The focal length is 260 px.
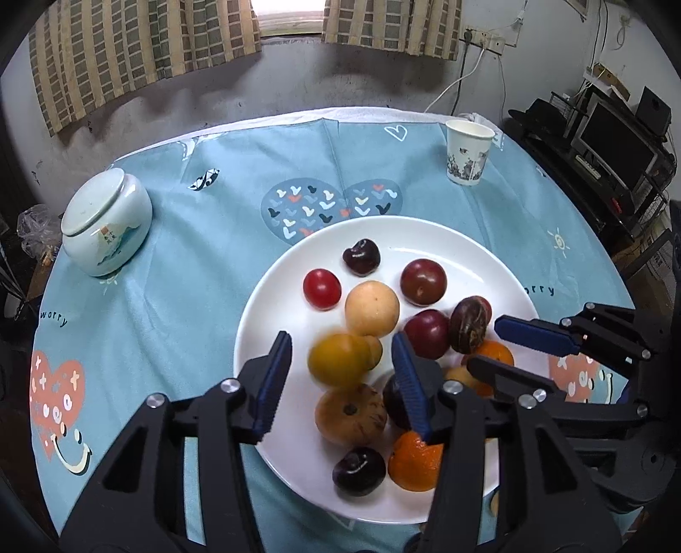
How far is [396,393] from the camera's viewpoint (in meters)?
0.150

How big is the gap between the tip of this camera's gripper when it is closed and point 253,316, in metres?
0.082

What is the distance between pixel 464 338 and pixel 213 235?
0.837 feet

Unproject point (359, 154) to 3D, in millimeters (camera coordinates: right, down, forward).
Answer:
(27, -167, 351)

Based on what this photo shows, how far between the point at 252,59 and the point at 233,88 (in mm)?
123

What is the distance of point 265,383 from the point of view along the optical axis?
3.19 inches

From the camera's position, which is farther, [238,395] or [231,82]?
[231,82]

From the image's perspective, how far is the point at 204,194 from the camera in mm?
296

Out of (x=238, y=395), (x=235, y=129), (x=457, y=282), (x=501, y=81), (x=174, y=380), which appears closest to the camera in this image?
(x=238, y=395)

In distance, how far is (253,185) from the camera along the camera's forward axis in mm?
305

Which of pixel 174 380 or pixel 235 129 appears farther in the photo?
pixel 235 129

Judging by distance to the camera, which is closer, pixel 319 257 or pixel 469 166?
pixel 319 257

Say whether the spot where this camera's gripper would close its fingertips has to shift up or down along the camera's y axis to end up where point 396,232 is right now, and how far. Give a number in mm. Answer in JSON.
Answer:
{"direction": "up", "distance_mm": 70}

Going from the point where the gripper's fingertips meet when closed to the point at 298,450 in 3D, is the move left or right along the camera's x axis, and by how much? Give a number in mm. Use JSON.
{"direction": "left", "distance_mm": 28}

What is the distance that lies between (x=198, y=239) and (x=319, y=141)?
0.748 ft

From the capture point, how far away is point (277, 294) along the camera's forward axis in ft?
0.657

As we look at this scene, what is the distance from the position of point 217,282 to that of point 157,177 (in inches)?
9.79

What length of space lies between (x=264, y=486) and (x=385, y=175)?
35.8 centimetres

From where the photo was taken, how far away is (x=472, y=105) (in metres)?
0.862

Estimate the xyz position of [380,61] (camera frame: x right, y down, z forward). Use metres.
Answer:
(0.142, -0.739, 0.702)

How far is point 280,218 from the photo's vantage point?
277mm

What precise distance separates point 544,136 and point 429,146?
832 millimetres

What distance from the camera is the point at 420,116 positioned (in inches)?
17.17

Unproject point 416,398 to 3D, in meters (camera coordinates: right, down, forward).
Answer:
(0.025, 0.043, 0.077)

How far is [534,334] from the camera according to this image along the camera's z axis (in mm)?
119

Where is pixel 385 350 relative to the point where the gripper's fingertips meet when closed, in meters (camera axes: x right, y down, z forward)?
(0.036, 0.028, 0.067)

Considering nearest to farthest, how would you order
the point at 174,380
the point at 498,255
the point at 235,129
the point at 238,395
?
the point at 238,395, the point at 174,380, the point at 498,255, the point at 235,129
